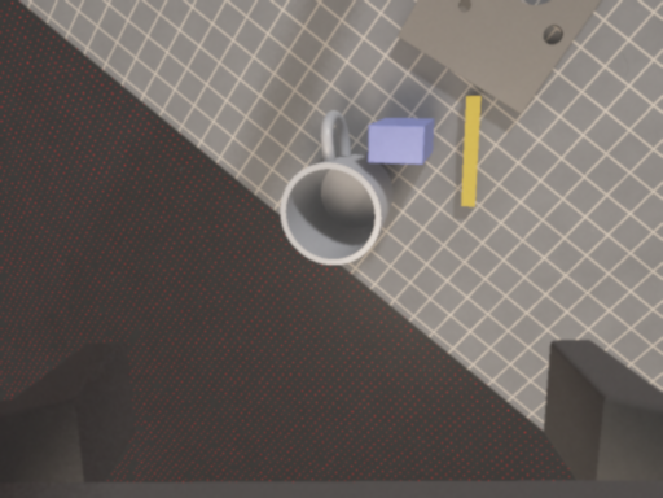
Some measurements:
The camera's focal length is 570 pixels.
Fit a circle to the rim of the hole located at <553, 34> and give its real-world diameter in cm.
1.5
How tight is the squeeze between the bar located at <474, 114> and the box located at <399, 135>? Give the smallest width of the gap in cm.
2.7
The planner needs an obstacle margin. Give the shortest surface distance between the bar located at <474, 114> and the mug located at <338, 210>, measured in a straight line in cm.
6.3
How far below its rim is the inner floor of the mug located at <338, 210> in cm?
8.7
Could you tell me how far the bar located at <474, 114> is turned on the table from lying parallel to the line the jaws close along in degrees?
90
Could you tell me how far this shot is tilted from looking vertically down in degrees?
22
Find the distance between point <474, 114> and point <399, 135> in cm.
8.9
